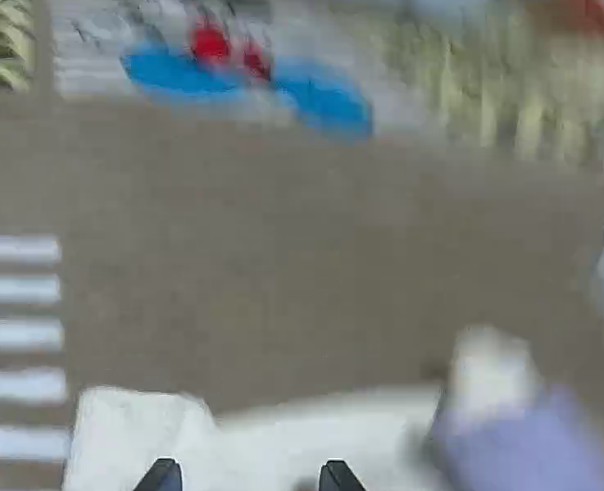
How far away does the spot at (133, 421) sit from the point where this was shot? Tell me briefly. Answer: About 0.181 meters.
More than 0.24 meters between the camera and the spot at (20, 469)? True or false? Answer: False
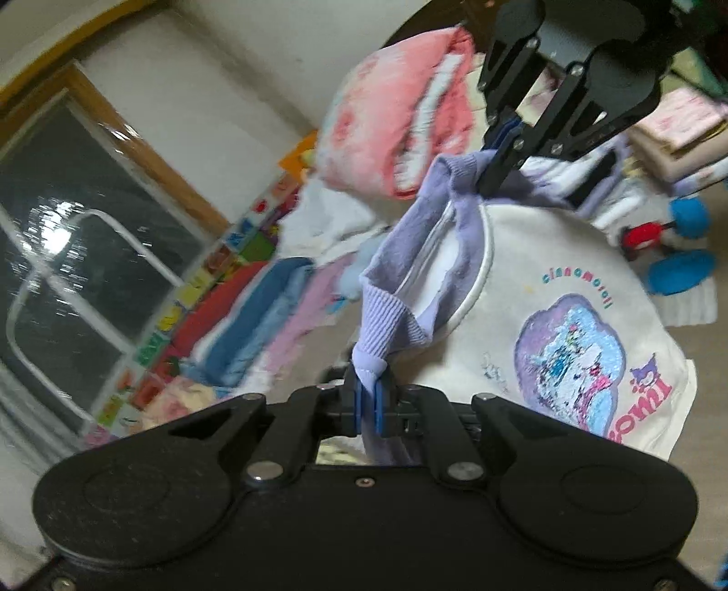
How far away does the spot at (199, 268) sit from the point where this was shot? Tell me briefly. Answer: About 1.378 meters.
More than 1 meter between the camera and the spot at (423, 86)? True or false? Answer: False
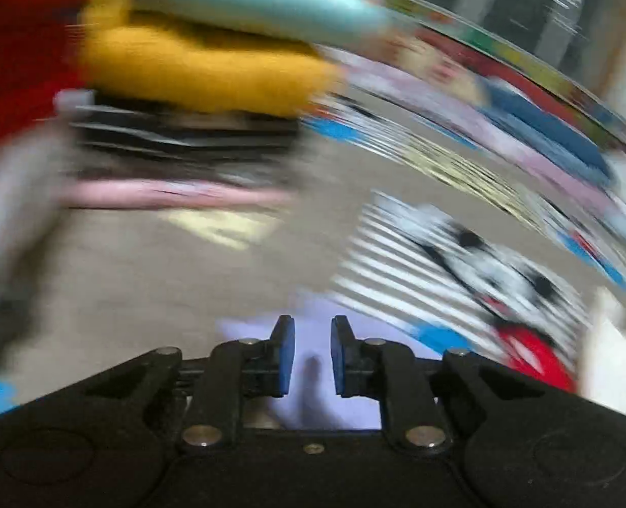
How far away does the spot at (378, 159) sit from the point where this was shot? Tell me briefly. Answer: About 0.562 meters.
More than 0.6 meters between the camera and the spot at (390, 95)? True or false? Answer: True
